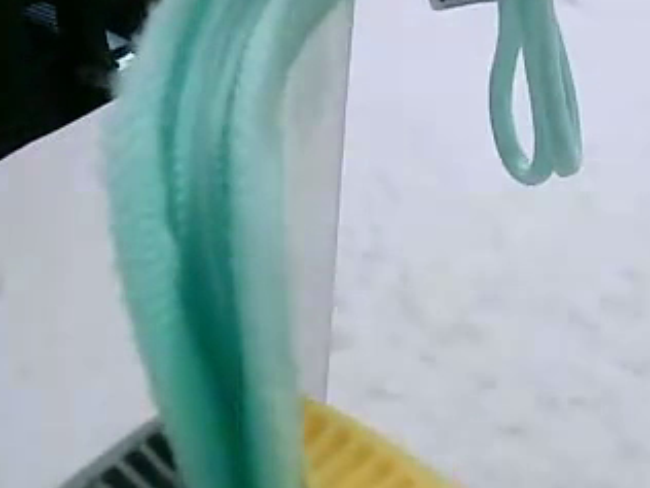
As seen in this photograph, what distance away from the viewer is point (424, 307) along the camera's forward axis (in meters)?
0.364

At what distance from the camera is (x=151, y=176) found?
0.115m

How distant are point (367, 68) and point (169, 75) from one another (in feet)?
1.296

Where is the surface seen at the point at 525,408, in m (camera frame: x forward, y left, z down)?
(0.320, -0.068, 0.056)

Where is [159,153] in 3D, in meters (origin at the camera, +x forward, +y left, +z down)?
(0.116, 0.021, -0.011)

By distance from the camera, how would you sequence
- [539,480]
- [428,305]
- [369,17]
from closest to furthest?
[539,480], [428,305], [369,17]

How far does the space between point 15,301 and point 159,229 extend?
1.038ft

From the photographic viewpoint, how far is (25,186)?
47.3 cm

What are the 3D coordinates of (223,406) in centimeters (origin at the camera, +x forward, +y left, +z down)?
(11.5, 1.3, 2.0)

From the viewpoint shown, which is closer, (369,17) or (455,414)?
(455,414)

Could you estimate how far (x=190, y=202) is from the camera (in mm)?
116

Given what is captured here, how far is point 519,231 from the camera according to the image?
38.7 cm

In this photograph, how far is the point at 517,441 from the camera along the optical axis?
1.018 feet

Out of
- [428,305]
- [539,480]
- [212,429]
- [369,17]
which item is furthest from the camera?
[369,17]

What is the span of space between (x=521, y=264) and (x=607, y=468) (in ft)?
0.321

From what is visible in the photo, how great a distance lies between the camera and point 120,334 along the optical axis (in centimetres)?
38.0

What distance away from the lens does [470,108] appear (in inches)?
18.16

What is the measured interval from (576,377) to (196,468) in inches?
9.36

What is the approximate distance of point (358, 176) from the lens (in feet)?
1.428

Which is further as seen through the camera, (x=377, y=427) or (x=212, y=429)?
(x=377, y=427)

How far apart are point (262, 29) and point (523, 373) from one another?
0.232 metres

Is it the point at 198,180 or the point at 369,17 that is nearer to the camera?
the point at 198,180
